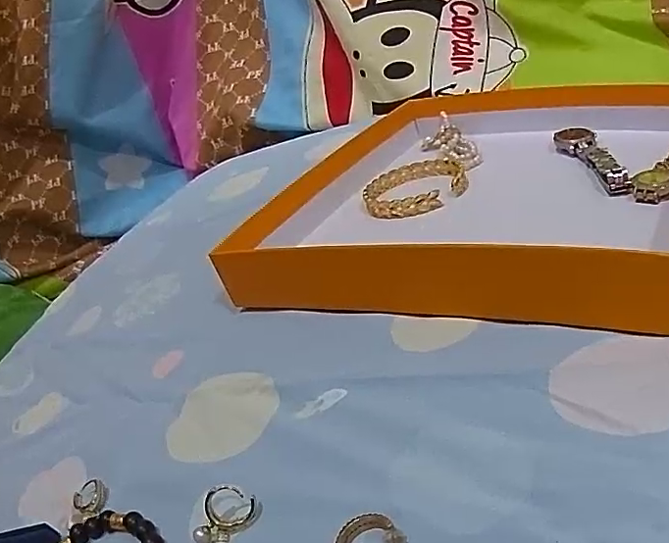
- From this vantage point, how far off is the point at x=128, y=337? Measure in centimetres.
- 33.5 cm
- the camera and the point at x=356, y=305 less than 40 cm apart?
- yep
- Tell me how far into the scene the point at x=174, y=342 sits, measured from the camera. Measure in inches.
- 12.1 in
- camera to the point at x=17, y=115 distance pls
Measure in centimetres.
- 64.1 cm
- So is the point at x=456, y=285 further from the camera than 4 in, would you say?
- yep
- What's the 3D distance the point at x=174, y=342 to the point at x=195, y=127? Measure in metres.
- 0.460 m
